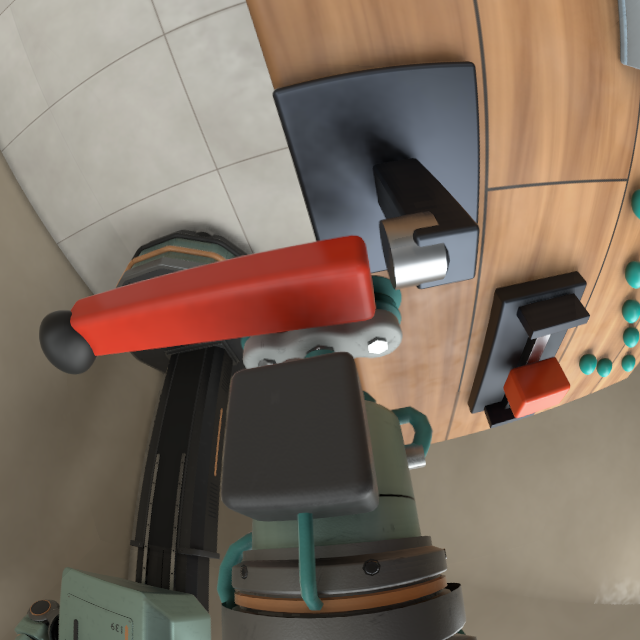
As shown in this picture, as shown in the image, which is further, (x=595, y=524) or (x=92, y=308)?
(x=595, y=524)

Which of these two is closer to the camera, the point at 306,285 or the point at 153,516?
the point at 306,285

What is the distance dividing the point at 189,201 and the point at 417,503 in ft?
4.019

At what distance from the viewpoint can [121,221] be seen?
95.1 cm

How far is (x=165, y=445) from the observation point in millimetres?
799

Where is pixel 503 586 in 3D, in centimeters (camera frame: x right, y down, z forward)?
(55.7, 80.9, 63.9)

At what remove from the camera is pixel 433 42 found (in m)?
0.111

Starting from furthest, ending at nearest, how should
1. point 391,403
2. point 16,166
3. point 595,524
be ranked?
point 16,166 > point 595,524 > point 391,403

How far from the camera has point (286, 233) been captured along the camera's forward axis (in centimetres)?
105.7

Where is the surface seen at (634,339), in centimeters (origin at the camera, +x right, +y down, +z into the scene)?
(39.6, 2.5, 27.3)

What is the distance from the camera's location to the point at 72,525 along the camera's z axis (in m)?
0.732

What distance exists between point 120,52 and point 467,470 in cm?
167.5

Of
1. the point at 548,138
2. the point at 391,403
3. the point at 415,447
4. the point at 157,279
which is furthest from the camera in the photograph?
the point at 391,403

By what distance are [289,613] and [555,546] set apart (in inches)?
46.11

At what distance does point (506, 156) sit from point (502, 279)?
0.101 meters

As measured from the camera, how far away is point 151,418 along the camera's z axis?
139.0cm

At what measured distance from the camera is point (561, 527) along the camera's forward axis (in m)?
0.695

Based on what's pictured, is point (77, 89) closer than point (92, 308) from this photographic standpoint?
No

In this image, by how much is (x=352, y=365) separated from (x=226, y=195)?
998 millimetres

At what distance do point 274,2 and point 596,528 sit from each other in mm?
1363

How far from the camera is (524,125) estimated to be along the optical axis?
13.9cm

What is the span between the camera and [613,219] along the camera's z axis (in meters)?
0.181

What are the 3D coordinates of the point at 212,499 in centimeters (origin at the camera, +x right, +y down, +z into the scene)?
(-27.7, 46.3, 72.0)
